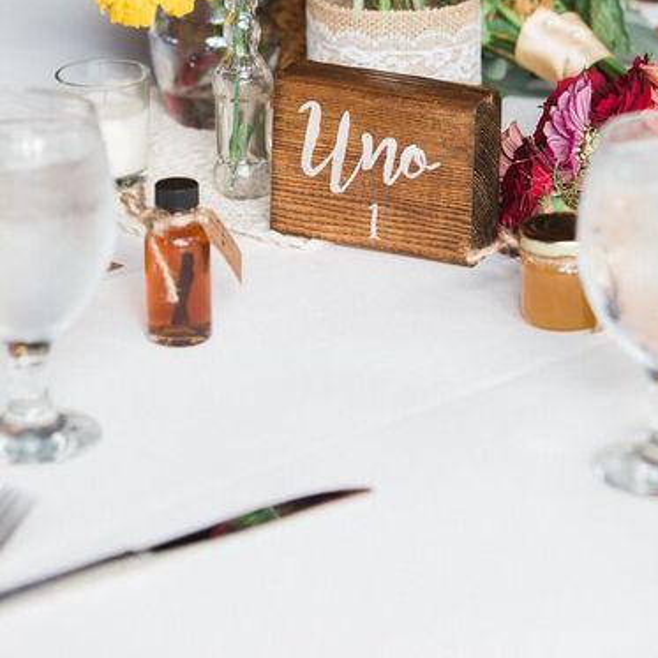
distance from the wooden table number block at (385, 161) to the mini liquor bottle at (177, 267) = 0.14 metres
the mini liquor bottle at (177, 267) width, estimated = 0.03 metres
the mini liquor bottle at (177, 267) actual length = 0.08 metres
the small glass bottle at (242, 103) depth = 1.67 metres
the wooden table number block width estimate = 0.12 metres
